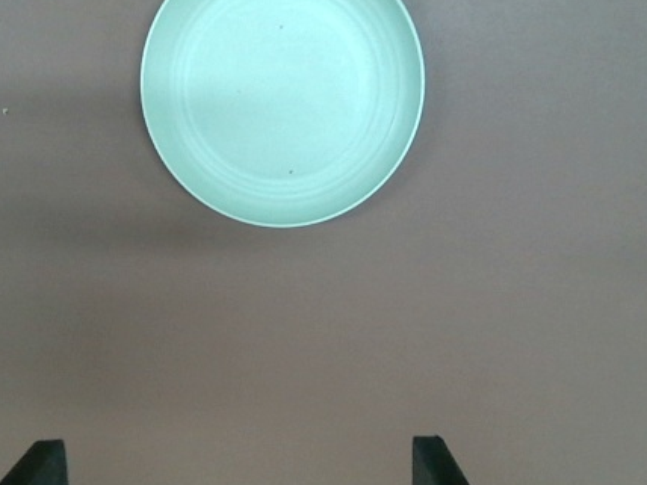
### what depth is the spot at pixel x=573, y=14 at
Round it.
Depth: 48 cm.

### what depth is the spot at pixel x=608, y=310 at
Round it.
Depth: 56 cm.

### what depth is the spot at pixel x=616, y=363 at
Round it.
Depth: 58 cm.

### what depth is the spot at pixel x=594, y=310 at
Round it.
Depth: 56 cm.

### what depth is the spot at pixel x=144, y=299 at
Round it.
Depth: 54 cm.

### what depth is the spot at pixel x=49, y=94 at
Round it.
Depth: 48 cm.

